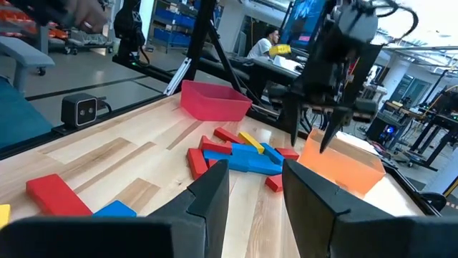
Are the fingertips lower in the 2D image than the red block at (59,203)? no
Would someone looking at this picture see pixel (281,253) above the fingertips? no
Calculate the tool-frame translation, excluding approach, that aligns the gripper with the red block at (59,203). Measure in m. left by 0.193; down by 0.099
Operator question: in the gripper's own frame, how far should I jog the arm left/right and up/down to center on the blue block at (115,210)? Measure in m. left by 0.136; down by 0.109
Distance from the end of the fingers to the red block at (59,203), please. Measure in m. 0.240
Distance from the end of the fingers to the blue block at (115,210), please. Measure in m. 0.203
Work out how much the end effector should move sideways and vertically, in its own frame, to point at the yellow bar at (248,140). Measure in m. right by 0.024; down by 0.161
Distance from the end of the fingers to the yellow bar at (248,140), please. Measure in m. 0.447
